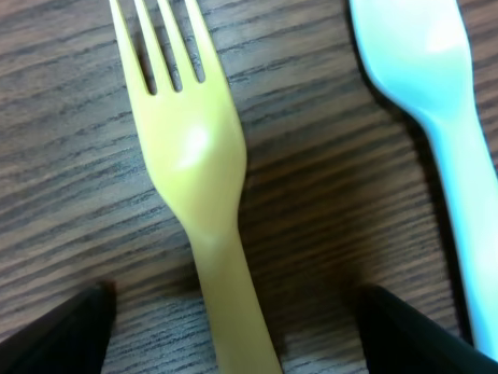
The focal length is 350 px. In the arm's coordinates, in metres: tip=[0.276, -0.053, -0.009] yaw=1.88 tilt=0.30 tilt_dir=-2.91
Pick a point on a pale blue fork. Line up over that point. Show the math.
Pale blue fork: pixel (438, 84)
Going straight down, the gripper lands at: (229, 307)
Gap right in the image: about 0.048 m
Gap up in the image: about 0.058 m
Image right, in the arm's axes = (cos(yaw), sin(yaw)) = (cos(1.88), sin(1.88)) = (-0.304, 0.953)
Image up, in the arm's axes = (-sin(yaw), cos(yaw)) = (-0.953, -0.304)
Move = gap right * image right + gap up * image up = 0.048 * (-0.304, 0.953) + 0.058 * (-0.953, -0.304) = (-0.070, 0.028) m
Goal = tip + move = (0.276, -0.053) + (-0.070, 0.028) = (0.206, -0.025) m
Length of the move = sqrt((-0.070)^2 + 0.028^2) = 0.075 m
Lined up to begin with (within 0.02 m)? 0.075 >= 0.02, so no
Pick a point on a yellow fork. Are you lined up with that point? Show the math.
Yellow fork: pixel (200, 169)
Going straight down, the gripper lands at: (229, 307)
Gap right in the image: about -0.007 m
Gap up in the image: about 0.038 m
Image right, in the arm's axes = (cos(yaw), sin(yaw)) = (cos(1.88), sin(1.88)) = (-0.304, 0.953)
Image up, in the arm's axes = (-sin(yaw), cos(yaw)) = (-0.953, -0.304)
Move = gap right * image right + gap up * image up = -0.007 * (-0.304, 0.953) + 0.038 * (-0.953, -0.304) = (-0.034, -0.018) m
Goal = tip + move = (0.276, -0.053) + (-0.034, -0.018) = (0.242, -0.071) m
Length of the move = sqrt((-0.034)^2 + (-0.018)^2) = 0.038 m
Lined up (within 0.02 m)? 0.038 >= 0.02, so no
